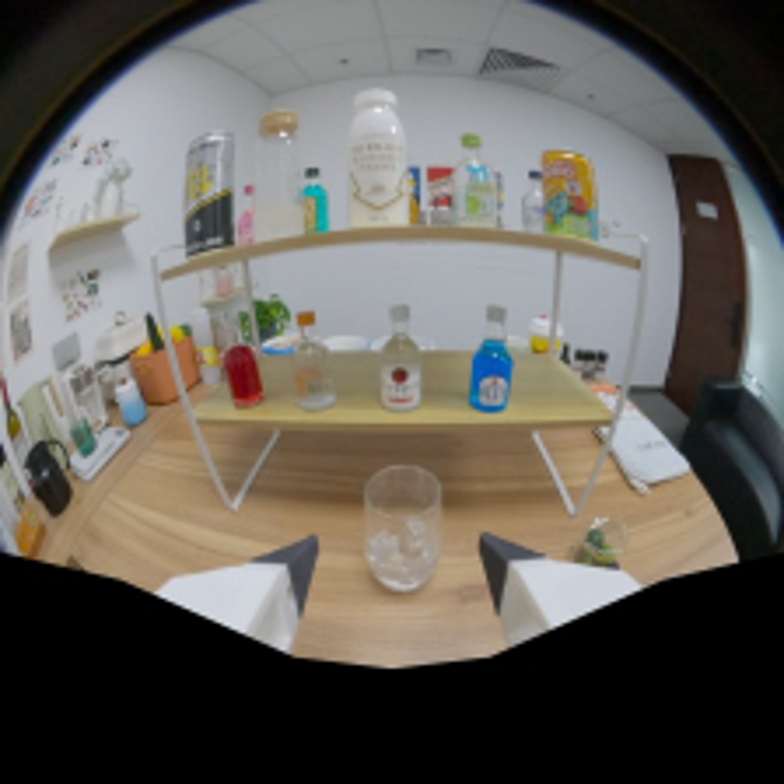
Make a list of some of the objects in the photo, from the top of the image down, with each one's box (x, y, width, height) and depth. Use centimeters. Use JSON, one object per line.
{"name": "white bottle", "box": [350, 88, 60, 140], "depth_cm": 20.1}
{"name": "glass jar with lid", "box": [252, 108, 52, 134], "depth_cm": 19.2}
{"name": "black and silver can", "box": [186, 130, 48, 126], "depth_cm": 18.8}
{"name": "clear liquor bottle", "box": [452, 133, 45, 95], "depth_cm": 20.3}
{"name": "yellow drink can", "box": [542, 150, 56, 92], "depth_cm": 17.9}
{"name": "teal bottle", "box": [301, 168, 28, 66], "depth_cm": 30.4}
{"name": "white bottle", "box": [522, 172, 20, 62], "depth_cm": 27.4}
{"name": "two-tier shelf rack", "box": [150, 228, 498, 286], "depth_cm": 32.8}
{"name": "clear liquor bottle", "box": [382, 304, 42, 106], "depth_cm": 27.0}
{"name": "blue liquor bottle", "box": [469, 304, 45, 109], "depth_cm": 26.7}
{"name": "white bottle", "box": [192, 308, 28, 77], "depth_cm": 73.2}
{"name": "clear liquor bottle", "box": [294, 312, 42, 98], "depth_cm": 29.0}
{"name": "red liquid bottle", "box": [224, 343, 38, 67], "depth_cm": 29.6}
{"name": "clear drinking glass", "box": [364, 466, 77, 126], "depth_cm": 27.8}

